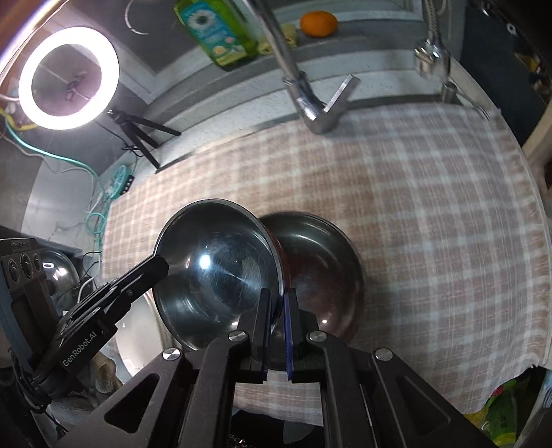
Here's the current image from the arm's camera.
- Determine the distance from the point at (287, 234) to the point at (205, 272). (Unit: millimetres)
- 80 millimetres
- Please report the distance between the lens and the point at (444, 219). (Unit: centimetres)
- 19.4 centimetres
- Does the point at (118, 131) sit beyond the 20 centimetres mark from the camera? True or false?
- true
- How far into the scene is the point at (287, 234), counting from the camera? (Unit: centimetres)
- 19.3 centimetres
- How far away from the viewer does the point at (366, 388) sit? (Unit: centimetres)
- 6.1 centimetres
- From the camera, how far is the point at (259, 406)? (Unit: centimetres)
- 22.5 centimetres
